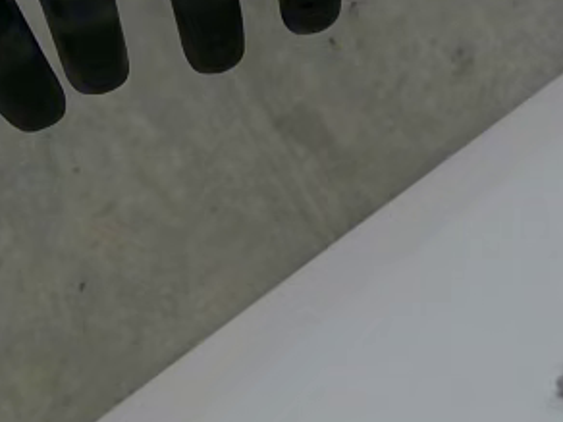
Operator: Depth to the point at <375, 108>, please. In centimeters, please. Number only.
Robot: 73.0
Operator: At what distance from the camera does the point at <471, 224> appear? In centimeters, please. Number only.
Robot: 52.5
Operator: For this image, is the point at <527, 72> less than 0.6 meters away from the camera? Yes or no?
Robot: No
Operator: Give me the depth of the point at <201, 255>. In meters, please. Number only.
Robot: 0.673
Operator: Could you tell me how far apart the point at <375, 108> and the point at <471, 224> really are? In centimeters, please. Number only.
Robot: 23.4
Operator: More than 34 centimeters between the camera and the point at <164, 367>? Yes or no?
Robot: Yes
